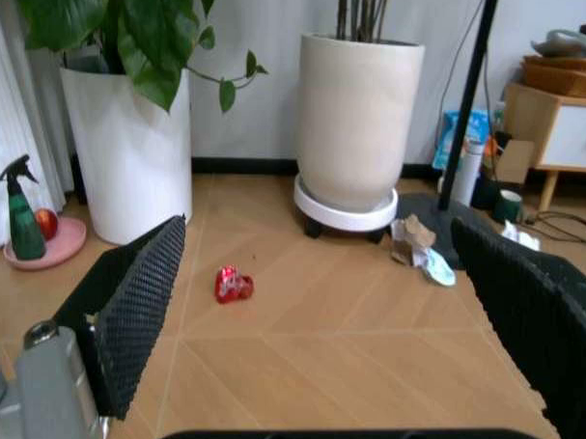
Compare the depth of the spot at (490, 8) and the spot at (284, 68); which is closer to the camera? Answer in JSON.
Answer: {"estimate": "spot at (490, 8)"}
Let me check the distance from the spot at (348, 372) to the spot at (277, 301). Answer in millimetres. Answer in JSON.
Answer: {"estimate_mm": 253}
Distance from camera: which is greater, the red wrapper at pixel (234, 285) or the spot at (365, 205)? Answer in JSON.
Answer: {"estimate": "spot at (365, 205)"}
